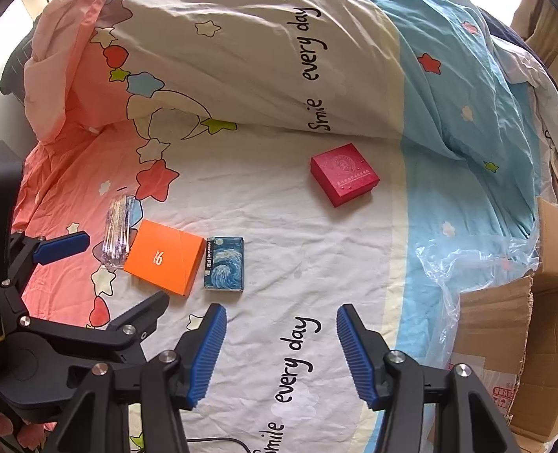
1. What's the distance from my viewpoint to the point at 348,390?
237 mm.
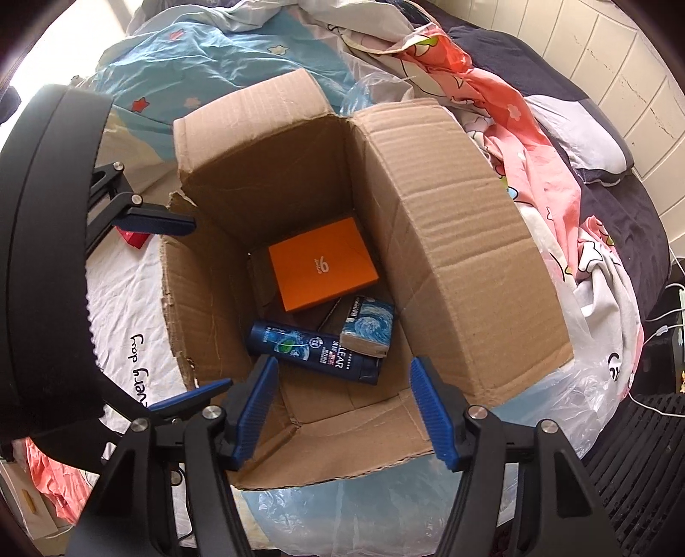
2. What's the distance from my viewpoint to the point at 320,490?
226 mm.
